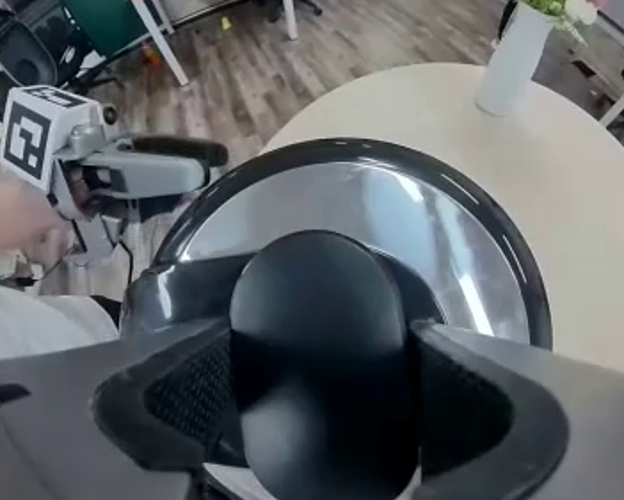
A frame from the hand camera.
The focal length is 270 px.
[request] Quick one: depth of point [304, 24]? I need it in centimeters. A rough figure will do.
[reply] 172cm
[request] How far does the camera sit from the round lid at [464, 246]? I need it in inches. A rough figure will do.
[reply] 5in
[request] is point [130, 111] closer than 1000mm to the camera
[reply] No
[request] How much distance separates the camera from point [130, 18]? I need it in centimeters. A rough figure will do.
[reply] 145cm
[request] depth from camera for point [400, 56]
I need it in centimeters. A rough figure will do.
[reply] 150cm
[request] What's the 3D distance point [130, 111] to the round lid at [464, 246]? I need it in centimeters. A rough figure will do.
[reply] 235cm
